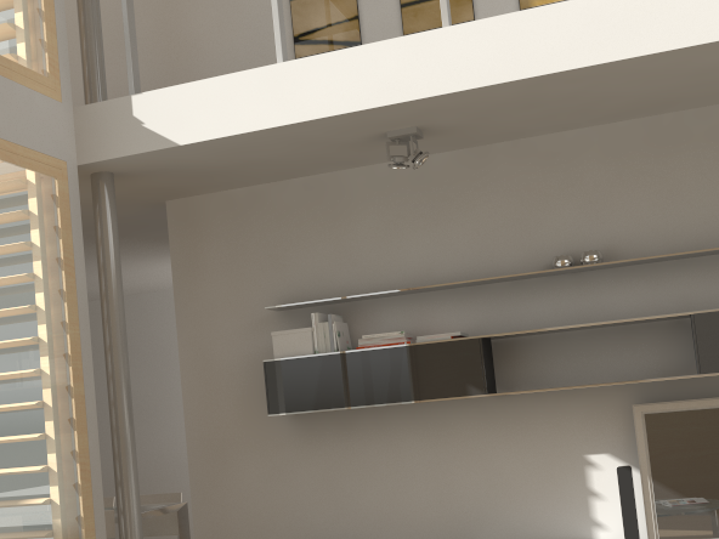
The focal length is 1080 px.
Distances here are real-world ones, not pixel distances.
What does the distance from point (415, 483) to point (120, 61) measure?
10.3 feet

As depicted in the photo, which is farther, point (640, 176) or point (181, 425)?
point (181, 425)

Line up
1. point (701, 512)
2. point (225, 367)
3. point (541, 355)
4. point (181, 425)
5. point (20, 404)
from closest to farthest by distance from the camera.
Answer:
point (20, 404), point (701, 512), point (541, 355), point (225, 367), point (181, 425)

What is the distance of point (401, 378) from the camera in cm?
564

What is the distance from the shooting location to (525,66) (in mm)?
4807

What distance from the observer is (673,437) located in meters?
5.45

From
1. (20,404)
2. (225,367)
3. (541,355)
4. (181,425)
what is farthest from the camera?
(181,425)

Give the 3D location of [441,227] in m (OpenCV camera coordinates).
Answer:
(0.44, -0.23, 5.97)

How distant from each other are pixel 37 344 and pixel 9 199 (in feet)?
2.18

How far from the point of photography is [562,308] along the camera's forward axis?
574cm

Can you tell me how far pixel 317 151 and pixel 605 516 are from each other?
240 cm

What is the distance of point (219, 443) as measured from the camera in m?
6.21

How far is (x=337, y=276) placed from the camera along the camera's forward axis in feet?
20.0

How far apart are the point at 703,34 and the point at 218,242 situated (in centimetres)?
293

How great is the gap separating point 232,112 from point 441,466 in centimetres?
220

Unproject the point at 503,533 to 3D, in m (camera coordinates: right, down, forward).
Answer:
(0.76, 1.40, 5.71)

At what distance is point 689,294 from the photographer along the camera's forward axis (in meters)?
5.58

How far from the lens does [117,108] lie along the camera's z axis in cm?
536

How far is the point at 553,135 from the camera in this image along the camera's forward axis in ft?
19.2

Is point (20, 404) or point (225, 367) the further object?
point (225, 367)

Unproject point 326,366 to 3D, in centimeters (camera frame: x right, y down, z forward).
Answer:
(-18, 52, 576)

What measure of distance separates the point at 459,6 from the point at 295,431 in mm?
2523
